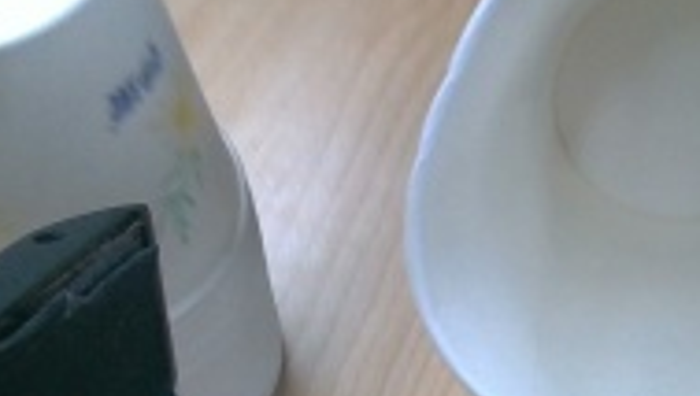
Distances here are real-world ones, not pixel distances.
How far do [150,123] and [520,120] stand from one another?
0.064 metres

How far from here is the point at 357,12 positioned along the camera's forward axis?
1.208ft

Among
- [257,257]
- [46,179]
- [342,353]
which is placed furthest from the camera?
[342,353]

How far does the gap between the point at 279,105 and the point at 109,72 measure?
8.03 inches

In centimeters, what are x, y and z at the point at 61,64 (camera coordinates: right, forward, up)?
(-4.1, 12.9, 1.9)

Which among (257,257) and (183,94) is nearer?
(183,94)

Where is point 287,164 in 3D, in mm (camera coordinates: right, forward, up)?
(-23, 325, 13)

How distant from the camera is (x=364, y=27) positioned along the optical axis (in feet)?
1.193

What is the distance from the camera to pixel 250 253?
0.205 m

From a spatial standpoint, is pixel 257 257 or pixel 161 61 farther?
pixel 257 257

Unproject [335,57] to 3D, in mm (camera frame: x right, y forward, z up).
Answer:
(-5, 354, 60)

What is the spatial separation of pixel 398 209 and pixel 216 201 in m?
0.140

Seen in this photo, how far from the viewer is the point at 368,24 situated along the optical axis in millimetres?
365

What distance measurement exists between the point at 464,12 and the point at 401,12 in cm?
2.9

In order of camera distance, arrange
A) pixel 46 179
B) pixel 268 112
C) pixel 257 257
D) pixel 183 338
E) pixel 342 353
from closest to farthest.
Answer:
pixel 46 179, pixel 183 338, pixel 257 257, pixel 342 353, pixel 268 112

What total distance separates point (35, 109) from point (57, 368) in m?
0.065

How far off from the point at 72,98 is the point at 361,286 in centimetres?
17.6

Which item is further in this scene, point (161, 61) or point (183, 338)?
point (183, 338)

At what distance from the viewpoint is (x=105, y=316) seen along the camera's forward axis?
3.26 inches

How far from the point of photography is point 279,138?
0.331m

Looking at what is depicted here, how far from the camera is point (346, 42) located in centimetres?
35.9

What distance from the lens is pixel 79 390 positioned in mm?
78

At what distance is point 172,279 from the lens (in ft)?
0.583
